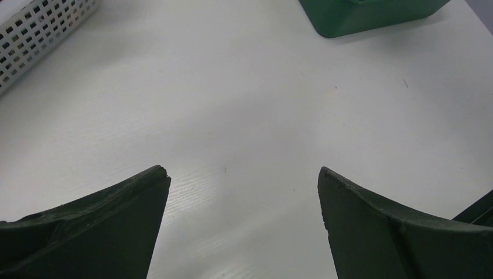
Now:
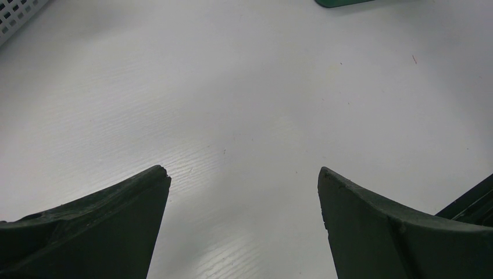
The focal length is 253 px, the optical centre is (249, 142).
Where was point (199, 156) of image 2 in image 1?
[201, 174]
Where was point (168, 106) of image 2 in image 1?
[174, 127]
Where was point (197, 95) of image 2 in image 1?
[201, 117]
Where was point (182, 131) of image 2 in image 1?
[186, 150]
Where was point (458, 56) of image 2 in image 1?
[451, 81]
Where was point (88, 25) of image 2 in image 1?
[104, 53]
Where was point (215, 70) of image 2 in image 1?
[218, 94]
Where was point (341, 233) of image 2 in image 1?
on the gripper
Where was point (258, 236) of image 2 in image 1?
[257, 253]
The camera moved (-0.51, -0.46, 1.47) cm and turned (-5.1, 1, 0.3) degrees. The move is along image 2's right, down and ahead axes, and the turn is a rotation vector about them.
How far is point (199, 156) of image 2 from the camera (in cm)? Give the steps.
In image 1: (201, 174)
Lens distortion: small
Without the rotation = (201, 174) rotated by (5.1, -1, -0.3) degrees = (197, 152)
Parallax in y = 152 − 156 = -4 px, too small to triangulate
Depth ≈ 28.3 cm
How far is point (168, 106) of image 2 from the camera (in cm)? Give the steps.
In image 1: (174, 127)
Lens distortion: small
Without the rotation = (174, 127) rotated by (5.1, -1, -0.3) degrees = (168, 104)
Parallax in y = 104 − 106 = -2 px, too small to triangulate
Depth ≈ 28.9 cm
